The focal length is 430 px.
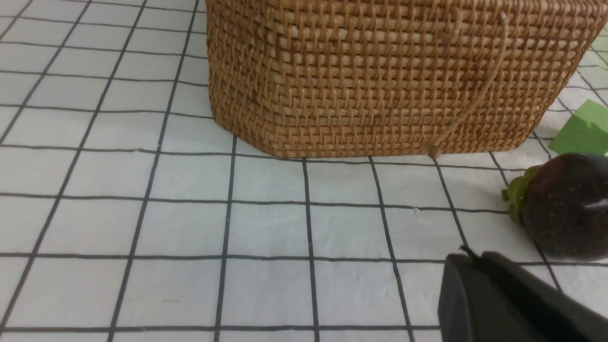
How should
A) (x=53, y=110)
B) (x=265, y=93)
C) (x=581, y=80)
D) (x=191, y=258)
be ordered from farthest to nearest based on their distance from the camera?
(x=581, y=80), (x=53, y=110), (x=265, y=93), (x=191, y=258)

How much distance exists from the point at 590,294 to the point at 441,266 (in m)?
0.09

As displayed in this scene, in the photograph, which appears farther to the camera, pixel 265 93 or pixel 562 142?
pixel 562 142

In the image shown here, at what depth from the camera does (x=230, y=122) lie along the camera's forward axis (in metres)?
0.29

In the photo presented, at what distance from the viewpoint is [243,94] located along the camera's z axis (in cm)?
26.4

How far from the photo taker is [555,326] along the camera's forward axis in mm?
85

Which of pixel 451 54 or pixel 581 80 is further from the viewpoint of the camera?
pixel 581 80

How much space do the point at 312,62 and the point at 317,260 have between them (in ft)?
0.36

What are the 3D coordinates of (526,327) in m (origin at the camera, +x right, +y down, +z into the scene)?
(0.043, 0.030, 0.085)

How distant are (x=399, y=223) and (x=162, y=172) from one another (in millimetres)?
148

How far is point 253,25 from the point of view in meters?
0.23

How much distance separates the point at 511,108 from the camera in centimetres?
29.0

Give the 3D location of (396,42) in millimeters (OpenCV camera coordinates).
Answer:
(50, -74, 239)

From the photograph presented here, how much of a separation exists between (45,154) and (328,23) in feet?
0.61

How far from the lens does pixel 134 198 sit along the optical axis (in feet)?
0.81

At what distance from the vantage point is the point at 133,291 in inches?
8.18

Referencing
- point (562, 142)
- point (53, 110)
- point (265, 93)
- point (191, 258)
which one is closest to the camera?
point (191, 258)

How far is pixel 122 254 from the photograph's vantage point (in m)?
0.22

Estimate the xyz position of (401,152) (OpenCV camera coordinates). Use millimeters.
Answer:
(67, -17, 301)

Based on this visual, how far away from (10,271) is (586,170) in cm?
30.0

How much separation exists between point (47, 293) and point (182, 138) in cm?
12.3

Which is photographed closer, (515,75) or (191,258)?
(191,258)

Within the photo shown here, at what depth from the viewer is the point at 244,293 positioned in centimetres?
21.5
